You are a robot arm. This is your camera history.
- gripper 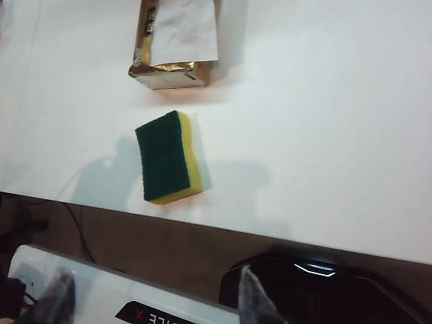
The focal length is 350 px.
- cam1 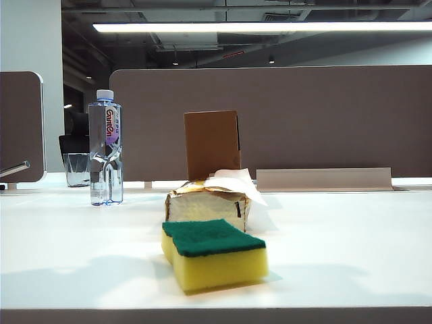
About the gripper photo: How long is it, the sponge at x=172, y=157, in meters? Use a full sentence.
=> Physically, the sponge at x=172, y=157 is about 0.110 m in length.
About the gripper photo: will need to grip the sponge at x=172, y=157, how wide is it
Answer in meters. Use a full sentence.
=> Edge to edge, the sponge at x=172, y=157 spans 0.074 m.
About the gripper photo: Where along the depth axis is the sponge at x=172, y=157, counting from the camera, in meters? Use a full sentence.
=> The sponge at x=172, y=157 is at a depth of 0.429 m.
